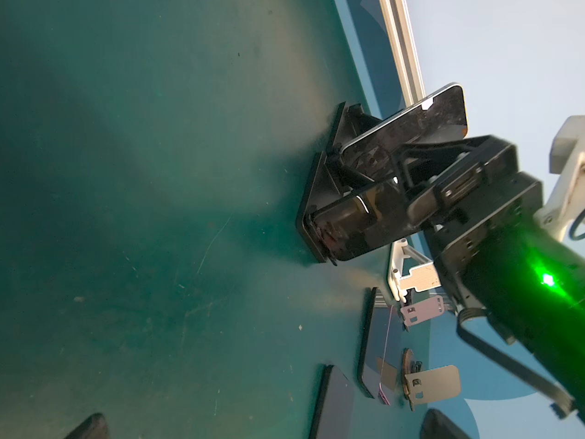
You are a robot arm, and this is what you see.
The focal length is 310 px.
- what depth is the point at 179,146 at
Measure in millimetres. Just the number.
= 198
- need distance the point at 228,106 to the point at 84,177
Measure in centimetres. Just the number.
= 12.8
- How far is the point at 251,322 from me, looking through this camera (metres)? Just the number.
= 0.237
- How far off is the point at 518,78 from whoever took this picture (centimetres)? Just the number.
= 54.1
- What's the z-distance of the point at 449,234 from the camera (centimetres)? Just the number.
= 18.9
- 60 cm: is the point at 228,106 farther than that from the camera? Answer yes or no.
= No.
